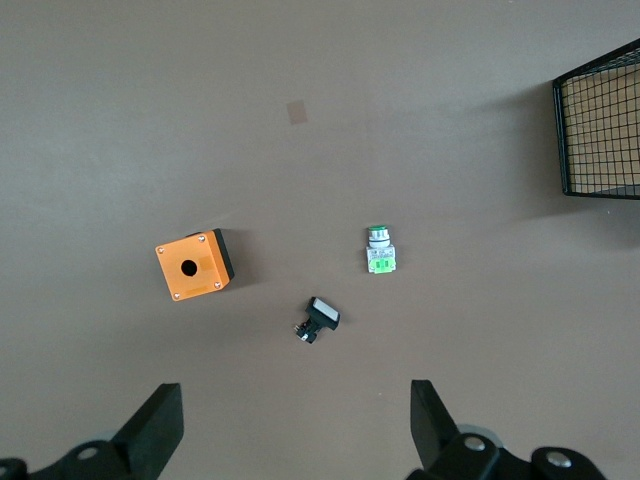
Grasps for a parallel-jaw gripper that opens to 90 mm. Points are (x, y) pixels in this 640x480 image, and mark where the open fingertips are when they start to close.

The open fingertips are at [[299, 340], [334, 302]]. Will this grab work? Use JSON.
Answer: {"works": true}

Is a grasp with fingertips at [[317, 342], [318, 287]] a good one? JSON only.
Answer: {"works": false, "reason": "slips"}

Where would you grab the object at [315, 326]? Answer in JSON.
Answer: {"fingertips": [[300, 293], [335, 336]]}

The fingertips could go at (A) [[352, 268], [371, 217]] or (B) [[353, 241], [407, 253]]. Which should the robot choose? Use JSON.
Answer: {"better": "B", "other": "slips"}

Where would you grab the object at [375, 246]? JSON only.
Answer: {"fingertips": [[359, 248], [400, 248]]}

